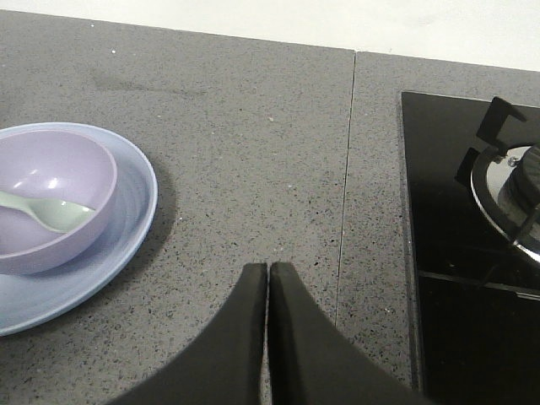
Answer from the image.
**Question:** Out of point (320,52) and point (211,386), which is closer in?
**Answer:** point (211,386)

**Question:** Out of point (231,386) and point (146,167), which is closer in?
**Answer:** point (231,386)

**Question:** Out of point (276,18) and point (109,359), which is closer in?
**Answer:** point (109,359)

**Question:** What's the camera's distance to point (137,42)?
**Answer:** 624 mm

**Question:** Measure point (146,167) to point (276,18), straight line.
**Answer:** 353 mm

